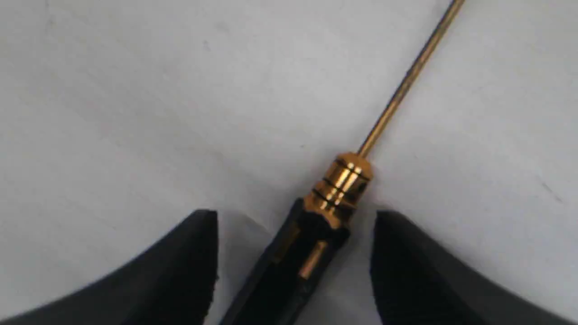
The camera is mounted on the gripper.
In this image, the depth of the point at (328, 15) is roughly 12.8 centimetres.
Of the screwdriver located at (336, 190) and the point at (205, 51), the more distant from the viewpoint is the point at (205, 51).
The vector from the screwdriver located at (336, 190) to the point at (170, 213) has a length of 6.0 centimetres.
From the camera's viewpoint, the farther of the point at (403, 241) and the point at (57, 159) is the point at (57, 159).
